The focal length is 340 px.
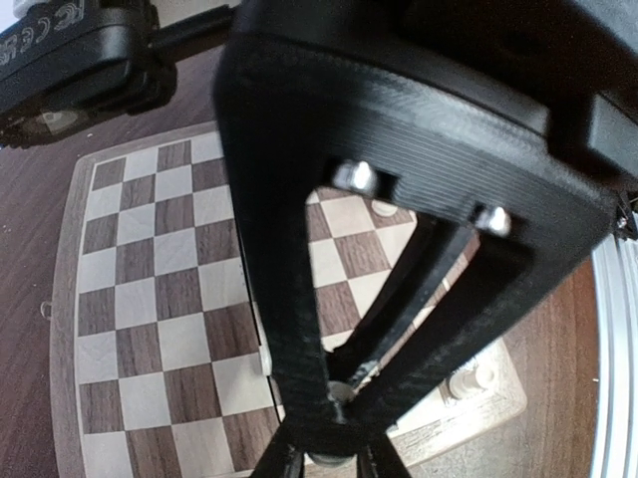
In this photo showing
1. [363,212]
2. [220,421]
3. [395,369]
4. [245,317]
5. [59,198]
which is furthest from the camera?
[59,198]

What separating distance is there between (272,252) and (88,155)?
30.2cm

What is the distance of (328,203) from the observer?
231 mm

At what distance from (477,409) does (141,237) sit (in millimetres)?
240

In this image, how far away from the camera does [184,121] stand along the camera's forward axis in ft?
1.004

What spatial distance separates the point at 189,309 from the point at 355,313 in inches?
3.83

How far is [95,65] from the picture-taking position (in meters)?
0.047

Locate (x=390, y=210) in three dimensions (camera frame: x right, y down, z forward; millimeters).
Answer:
(42, -26, 225)

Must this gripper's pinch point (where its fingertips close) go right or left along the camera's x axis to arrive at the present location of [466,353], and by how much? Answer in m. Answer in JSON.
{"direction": "right", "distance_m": 0.024}

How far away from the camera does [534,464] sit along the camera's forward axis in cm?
16.6

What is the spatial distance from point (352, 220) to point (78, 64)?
19.1 centimetres

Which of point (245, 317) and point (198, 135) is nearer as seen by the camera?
point (245, 317)

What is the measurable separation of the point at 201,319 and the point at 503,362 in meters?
0.183

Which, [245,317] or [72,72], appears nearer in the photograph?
[72,72]

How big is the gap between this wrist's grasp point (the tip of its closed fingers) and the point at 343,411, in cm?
3.4

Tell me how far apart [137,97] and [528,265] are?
83 millimetres

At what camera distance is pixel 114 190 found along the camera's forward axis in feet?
0.742

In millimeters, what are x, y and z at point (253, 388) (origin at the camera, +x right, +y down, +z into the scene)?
(-39, 74, 164)

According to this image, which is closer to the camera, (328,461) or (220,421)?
(328,461)

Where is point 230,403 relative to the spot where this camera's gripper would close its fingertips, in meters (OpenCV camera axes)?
(-0.052, 0.028, 0.066)

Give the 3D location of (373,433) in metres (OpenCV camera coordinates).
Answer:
(0.010, 0.040, 0.065)

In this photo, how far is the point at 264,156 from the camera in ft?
0.128

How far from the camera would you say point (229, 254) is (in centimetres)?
20.4

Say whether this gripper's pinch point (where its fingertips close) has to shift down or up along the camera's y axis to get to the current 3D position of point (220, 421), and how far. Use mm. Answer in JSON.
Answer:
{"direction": "down", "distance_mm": 37}

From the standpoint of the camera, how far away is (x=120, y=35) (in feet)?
0.156

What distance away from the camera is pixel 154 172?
23.6cm

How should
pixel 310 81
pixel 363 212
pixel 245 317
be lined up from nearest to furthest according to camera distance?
pixel 310 81, pixel 245 317, pixel 363 212
